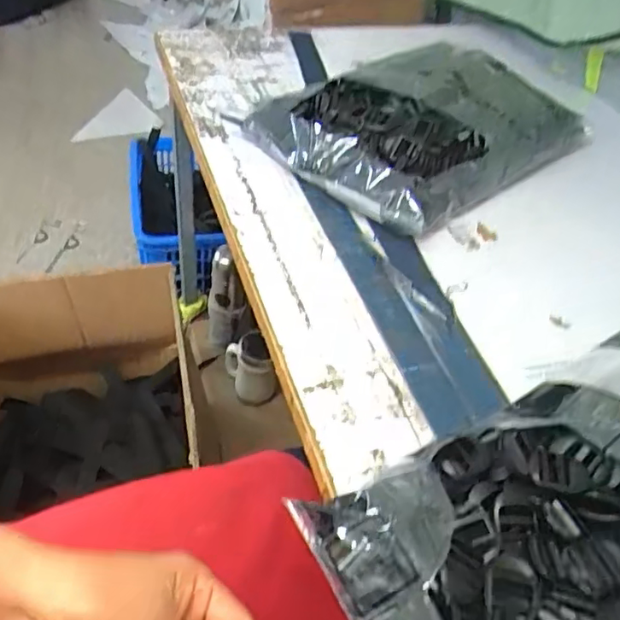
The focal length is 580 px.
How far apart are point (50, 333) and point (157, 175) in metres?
0.74

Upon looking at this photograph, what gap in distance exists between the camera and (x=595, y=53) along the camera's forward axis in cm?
83.1

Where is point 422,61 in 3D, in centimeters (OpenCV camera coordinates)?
(15.5, -34.4, 80.1)

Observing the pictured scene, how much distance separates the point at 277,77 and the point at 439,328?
49.7 centimetres

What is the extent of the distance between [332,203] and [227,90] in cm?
28.5

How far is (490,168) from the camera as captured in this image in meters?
0.65

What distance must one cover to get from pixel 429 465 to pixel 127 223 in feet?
4.37

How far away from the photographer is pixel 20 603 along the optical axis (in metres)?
0.28

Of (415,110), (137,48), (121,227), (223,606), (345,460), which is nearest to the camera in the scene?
(223,606)

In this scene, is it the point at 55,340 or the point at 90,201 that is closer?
the point at 55,340

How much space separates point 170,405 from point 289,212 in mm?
524

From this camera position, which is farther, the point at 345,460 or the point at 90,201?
the point at 90,201

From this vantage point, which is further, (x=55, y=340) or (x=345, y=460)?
(x=55, y=340)

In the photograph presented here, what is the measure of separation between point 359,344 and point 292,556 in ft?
0.57

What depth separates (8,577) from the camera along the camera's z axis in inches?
11.11

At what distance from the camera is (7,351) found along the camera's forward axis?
0.88 m

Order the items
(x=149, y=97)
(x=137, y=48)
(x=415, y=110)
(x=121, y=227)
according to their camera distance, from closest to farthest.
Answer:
(x=415, y=110), (x=121, y=227), (x=149, y=97), (x=137, y=48)

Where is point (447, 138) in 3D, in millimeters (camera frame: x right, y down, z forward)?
(155, -192, 652)

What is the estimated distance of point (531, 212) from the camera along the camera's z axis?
2.652ft

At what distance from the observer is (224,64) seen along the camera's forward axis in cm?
86.5

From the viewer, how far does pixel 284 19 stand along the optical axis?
139.0 centimetres

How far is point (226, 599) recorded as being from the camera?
12.53 inches

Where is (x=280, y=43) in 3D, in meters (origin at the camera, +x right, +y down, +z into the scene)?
(-0.046, -0.416, 0.905)
